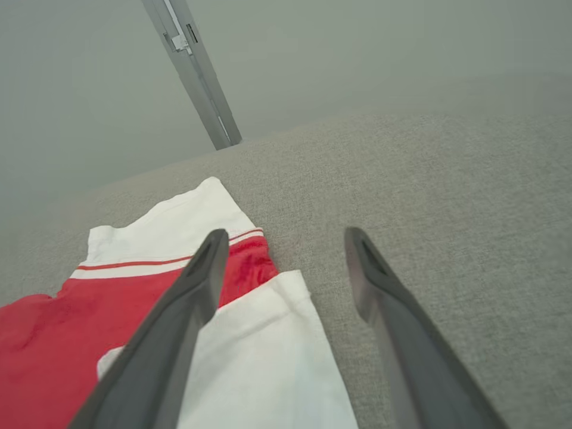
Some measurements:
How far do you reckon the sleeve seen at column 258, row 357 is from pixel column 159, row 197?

23.1 centimeters

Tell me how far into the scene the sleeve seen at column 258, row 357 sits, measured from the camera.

15.0 centimeters

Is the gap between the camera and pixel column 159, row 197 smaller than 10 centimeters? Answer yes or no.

no

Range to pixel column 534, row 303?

14.4 centimeters

